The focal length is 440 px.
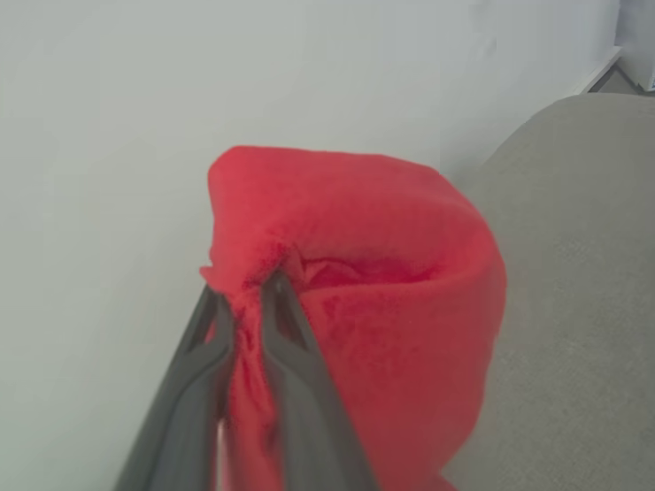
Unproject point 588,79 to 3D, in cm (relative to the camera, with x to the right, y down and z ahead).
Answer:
(48.0, -30.9, 86.1)

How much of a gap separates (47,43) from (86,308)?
27.2 centimetres

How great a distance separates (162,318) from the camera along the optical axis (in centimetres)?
52.1

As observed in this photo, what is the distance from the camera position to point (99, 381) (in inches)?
19.83

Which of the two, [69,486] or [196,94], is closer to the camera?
[196,94]

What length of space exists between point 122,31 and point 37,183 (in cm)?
16.0

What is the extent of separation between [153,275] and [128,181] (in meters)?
0.12

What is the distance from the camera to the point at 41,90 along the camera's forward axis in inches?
13.54

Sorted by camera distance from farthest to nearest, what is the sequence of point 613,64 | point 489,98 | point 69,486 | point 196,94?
point 613,64 > point 489,98 > point 69,486 > point 196,94

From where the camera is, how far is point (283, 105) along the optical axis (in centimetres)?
49.7

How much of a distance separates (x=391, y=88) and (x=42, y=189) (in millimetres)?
433

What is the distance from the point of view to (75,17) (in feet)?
1.11

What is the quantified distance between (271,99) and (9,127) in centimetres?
26.3

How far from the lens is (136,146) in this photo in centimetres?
41.5

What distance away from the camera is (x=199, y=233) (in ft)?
1.64

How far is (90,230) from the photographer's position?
0.42 meters

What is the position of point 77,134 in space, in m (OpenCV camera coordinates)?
(-0.232, -0.105, 0.376)

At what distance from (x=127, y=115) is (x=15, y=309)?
233mm

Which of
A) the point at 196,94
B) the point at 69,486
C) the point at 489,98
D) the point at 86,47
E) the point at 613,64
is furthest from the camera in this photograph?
the point at 613,64

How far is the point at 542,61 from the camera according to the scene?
0.75 metres

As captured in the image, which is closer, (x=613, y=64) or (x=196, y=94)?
(x=196, y=94)

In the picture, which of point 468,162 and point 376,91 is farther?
point 468,162

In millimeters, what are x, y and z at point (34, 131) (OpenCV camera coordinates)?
(-260, -103, 353)
